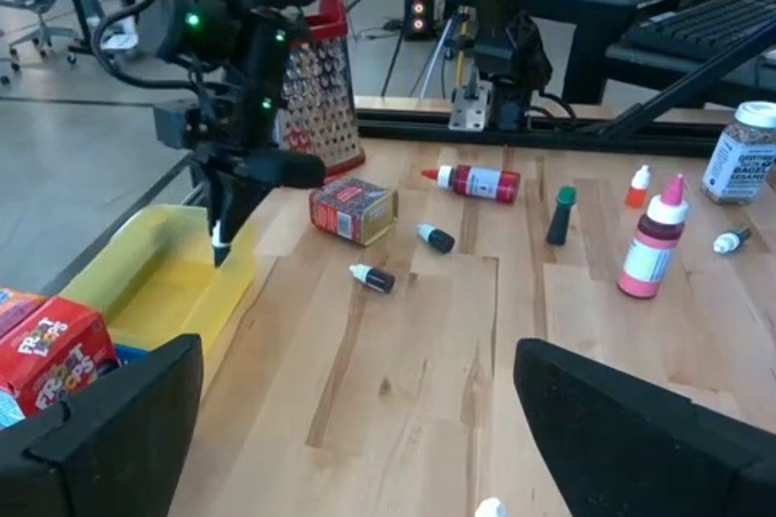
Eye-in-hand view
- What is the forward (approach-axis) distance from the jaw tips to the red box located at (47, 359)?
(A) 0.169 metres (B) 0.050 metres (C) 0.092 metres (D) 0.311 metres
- A
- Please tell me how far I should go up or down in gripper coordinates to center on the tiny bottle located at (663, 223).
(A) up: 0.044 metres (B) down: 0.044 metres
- B
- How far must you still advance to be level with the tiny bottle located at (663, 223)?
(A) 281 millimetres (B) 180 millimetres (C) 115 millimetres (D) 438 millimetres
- A
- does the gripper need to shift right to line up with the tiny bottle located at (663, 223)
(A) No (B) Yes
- B
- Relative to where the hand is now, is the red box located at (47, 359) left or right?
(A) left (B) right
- A
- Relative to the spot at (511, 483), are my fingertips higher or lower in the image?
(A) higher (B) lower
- A
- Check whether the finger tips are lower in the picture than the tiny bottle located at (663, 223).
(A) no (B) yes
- B
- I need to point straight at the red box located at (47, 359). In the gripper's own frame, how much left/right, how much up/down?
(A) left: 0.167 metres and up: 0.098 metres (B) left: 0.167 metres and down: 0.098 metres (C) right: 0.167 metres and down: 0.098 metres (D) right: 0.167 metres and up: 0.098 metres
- B
